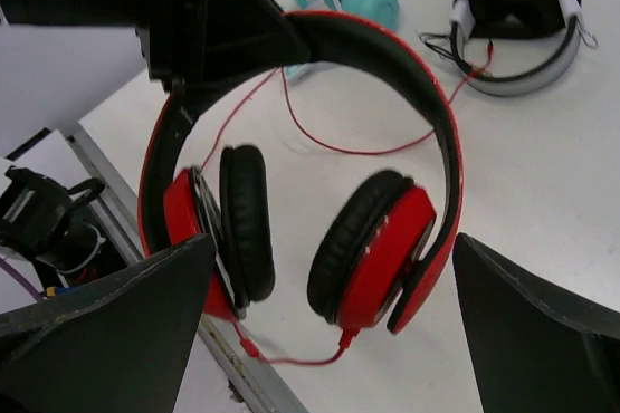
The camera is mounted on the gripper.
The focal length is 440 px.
Question: What's the depth of the ear cups seen at (379, 245) in this frame?
Answer: The camera's distance to the ear cups seen at (379, 245) comes out to 20.3 cm.

Question: Is the ear cups seen at (379, 245) to the gripper's left or to its right?
Answer: To reach the ear cups seen at (379, 245), the hand has to go right.

